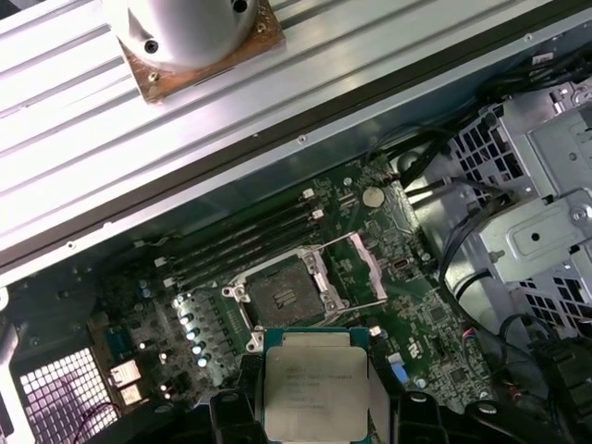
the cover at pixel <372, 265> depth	285 mm.
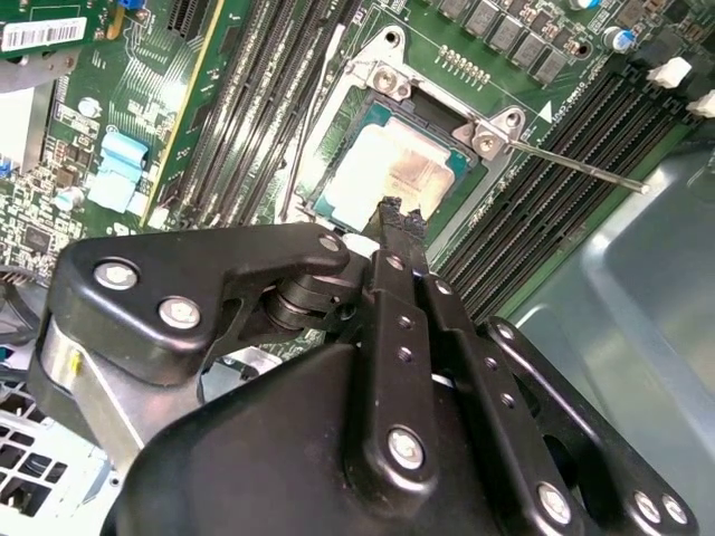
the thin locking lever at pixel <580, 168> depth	130 mm.
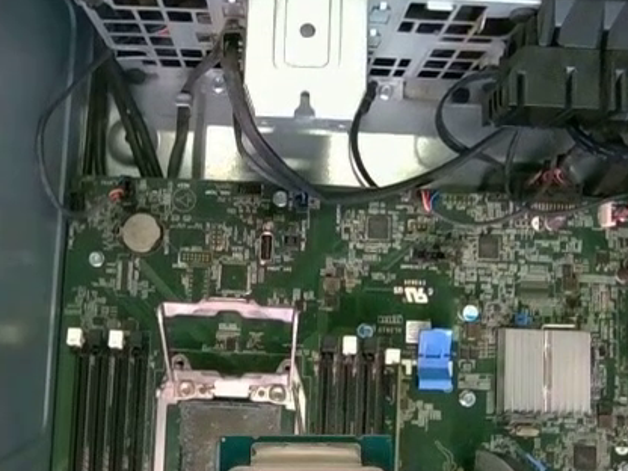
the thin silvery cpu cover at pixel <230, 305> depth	301 mm.
